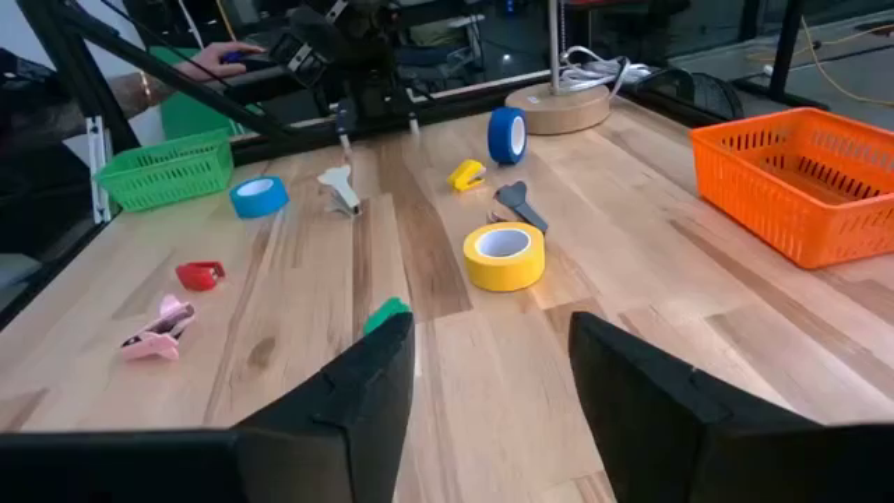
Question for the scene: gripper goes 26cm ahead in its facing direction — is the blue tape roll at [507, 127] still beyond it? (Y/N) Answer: Y
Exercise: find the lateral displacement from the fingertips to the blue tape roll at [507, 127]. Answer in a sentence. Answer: Measured sideways from the fingers, the position of the blue tape roll at [507, 127] is 4.3cm right.
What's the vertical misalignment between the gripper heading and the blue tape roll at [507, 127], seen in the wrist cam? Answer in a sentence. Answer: The end-effector-frame vertical offset from the gripper line to the blue tape roll at [507, 127] comes out to 1.0cm up.
